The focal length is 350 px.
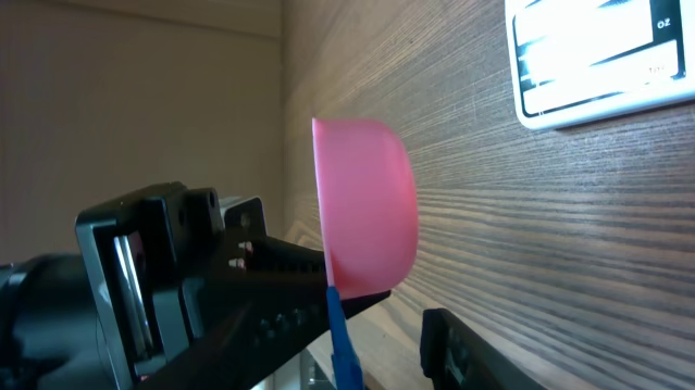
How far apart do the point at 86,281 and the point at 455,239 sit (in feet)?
0.74

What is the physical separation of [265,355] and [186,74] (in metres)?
0.78

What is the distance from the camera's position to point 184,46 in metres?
0.76

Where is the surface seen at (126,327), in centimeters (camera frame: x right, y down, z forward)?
(-7.3, 4.4, 11.4)

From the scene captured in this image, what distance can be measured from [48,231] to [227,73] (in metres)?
0.48

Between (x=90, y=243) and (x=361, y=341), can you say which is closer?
(x=90, y=243)

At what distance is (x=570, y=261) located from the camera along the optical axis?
183mm

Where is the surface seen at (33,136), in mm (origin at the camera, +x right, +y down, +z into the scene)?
(-610, -114, 670)

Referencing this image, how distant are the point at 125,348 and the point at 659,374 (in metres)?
0.21

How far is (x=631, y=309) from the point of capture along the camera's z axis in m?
0.16

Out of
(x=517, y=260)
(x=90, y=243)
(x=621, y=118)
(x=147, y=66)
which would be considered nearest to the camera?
(x=90, y=243)

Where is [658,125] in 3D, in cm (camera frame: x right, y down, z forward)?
(12.9, -2.9, 14.7)

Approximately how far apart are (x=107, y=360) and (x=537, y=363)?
0.21 meters

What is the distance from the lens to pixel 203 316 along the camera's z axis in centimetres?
11.6

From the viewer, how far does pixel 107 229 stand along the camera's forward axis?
109mm

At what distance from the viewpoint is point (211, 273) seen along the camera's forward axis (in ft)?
0.40

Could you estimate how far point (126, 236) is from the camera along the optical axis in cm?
11.3

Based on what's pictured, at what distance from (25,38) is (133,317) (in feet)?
2.78

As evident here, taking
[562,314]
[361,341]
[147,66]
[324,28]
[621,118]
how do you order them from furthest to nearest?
1. [147,66]
2. [324,28]
3. [361,341]
4. [562,314]
5. [621,118]

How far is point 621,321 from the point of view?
0.16 metres

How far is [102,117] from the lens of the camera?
2.315 feet

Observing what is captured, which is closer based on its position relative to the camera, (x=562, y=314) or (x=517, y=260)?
(x=562, y=314)
